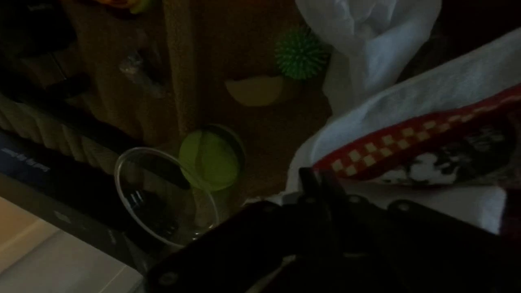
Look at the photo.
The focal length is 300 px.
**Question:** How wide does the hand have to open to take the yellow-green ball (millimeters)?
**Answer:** 49 millimeters

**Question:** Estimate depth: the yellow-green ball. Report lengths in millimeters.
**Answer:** 257 millimeters

